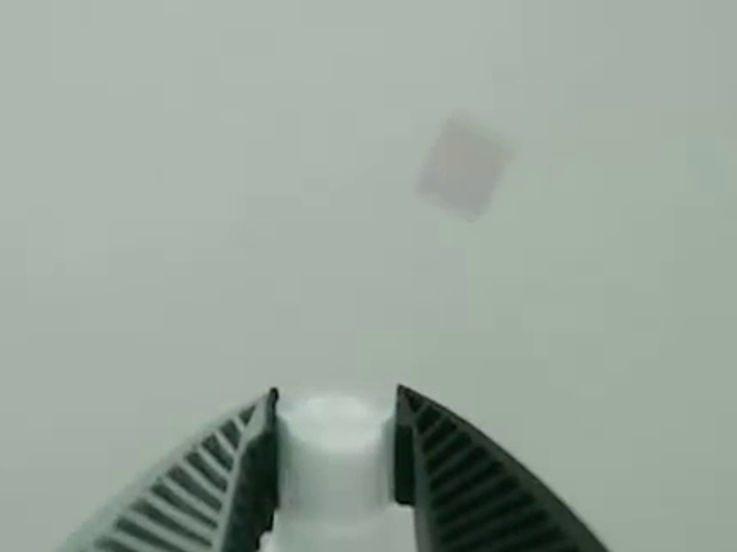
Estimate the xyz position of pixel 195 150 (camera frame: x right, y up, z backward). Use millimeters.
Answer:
(-106, 77, -479)

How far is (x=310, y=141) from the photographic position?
0.492 m

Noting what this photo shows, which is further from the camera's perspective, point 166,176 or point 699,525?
point 699,525

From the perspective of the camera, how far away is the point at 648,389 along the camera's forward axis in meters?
0.616

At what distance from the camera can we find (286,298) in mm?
525

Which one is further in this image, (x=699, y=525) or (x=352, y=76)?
(x=699, y=525)

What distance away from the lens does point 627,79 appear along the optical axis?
1.705ft

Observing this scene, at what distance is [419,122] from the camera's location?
1.645ft

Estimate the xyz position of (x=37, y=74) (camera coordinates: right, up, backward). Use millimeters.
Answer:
(-188, 114, -448)

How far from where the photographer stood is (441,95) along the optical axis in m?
0.498

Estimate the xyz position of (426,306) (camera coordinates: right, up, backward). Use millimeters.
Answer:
(41, -22, -551)

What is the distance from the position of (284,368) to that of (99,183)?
17.4 centimetres

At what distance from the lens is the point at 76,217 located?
478mm

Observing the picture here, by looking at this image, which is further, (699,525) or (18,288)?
(699,525)

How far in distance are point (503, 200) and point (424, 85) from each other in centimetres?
9.9

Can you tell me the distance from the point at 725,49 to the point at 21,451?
0.542 metres

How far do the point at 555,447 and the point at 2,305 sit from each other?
41.6 centimetres

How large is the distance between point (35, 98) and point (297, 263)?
0.602ft

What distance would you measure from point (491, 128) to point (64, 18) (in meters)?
0.265

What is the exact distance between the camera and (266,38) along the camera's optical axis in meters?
0.466

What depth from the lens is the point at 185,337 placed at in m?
0.519
